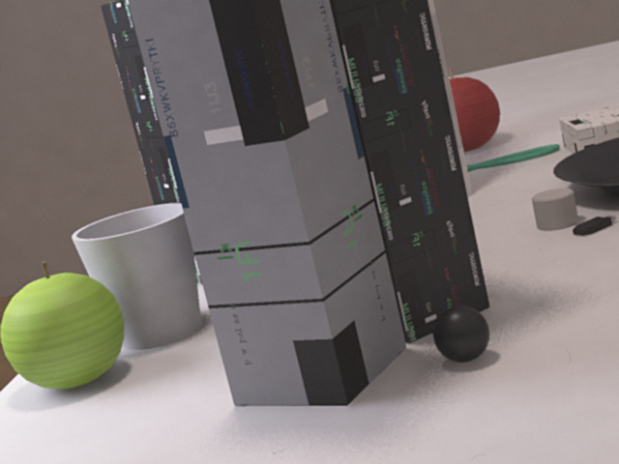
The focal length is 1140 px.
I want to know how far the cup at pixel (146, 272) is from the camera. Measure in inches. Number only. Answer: 27.6
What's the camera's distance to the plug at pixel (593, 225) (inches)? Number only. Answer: 29.2
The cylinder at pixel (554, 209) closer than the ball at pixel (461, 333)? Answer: no
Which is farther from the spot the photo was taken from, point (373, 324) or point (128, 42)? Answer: point (128, 42)
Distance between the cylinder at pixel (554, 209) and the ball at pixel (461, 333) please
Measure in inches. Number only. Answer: 9.2
